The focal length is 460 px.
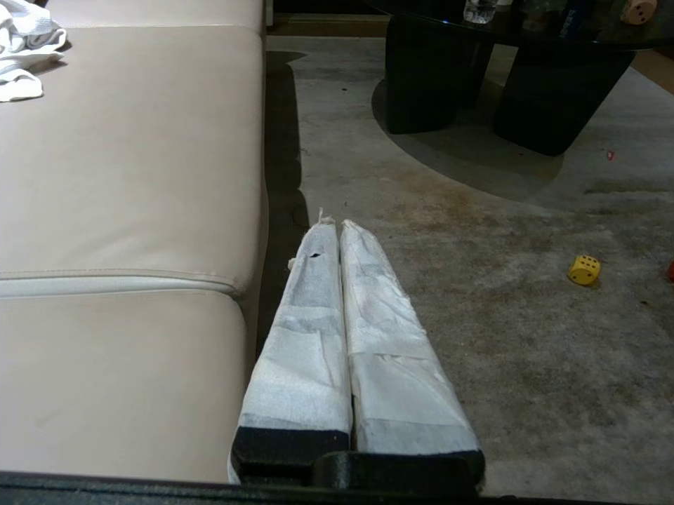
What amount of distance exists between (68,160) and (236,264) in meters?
0.272

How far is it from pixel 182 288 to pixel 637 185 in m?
1.455

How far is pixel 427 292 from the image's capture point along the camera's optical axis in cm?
102.3

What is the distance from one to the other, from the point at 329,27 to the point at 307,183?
1342mm

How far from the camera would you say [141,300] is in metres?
0.393

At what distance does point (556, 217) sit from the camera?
4.162 ft

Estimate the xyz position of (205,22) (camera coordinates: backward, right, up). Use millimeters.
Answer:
(-968, -287, 499)

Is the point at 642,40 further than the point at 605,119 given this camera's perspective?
No

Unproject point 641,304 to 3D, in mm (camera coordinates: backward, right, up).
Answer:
(-1059, 666, -116)

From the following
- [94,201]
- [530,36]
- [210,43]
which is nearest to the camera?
[94,201]

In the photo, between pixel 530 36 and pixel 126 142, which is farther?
pixel 530 36

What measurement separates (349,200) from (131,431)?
3.241 feet

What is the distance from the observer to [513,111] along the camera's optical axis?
1492 mm

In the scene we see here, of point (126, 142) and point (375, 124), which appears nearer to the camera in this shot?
point (126, 142)

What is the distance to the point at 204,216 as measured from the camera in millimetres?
483

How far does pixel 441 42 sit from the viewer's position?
130.7cm

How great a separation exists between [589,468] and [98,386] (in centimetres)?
78.5

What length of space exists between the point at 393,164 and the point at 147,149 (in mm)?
933

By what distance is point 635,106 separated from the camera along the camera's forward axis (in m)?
1.843

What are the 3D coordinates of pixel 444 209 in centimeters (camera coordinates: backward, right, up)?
(-125.1, 28.3, 11.4)

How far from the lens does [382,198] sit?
1.259 meters

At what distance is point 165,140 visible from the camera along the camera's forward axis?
0.576m

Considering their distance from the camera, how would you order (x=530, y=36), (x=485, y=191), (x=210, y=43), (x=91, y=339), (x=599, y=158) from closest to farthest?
1. (x=91, y=339)
2. (x=210, y=43)
3. (x=530, y=36)
4. (x=485, y=191)
5. (x=599, y=158)
